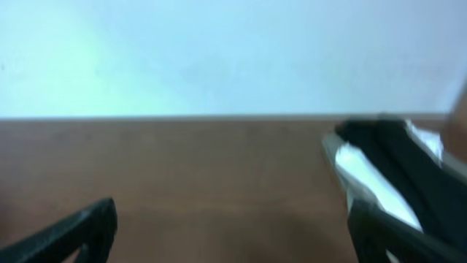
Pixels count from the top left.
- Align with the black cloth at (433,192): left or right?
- right
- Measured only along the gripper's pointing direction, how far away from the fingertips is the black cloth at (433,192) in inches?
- approximately 8.9 inches
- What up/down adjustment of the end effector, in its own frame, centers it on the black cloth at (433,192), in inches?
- 6.7 inches down
